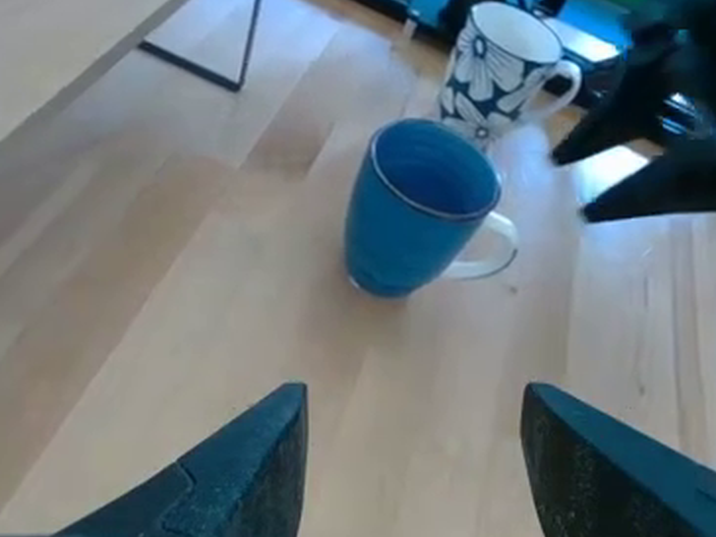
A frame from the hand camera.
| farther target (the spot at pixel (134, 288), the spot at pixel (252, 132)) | the spot at pixel (252, 132) |
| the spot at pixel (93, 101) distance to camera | 49.3 centimeters |
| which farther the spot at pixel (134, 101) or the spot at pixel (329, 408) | the spot at pixel (134, 101) |
